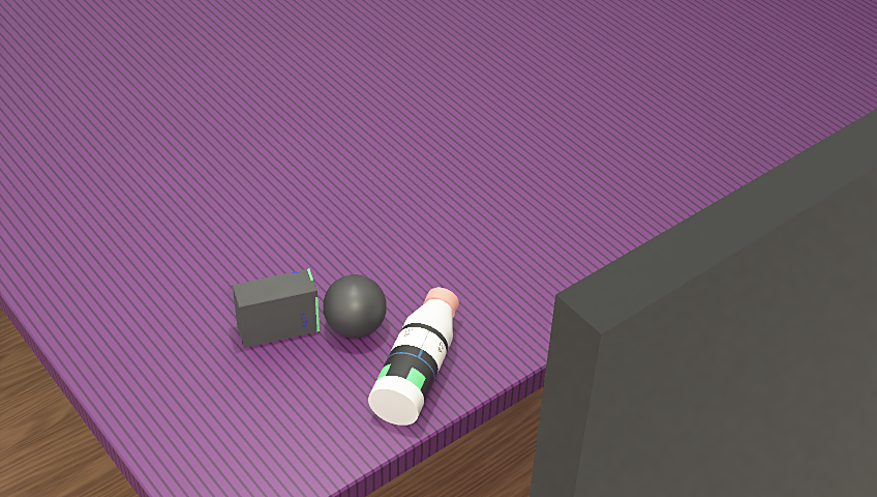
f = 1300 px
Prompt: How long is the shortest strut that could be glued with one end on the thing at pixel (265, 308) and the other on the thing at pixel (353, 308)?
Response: 0.4cm.

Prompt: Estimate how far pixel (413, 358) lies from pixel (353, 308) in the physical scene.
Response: 7.5cm.

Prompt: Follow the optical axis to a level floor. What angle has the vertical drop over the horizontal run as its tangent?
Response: 44°.

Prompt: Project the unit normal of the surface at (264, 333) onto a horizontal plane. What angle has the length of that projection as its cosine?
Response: 0°.

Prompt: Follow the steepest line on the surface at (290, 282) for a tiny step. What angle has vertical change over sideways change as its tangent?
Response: 0°.

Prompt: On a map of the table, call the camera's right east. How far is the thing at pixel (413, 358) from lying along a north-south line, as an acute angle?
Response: 17°.

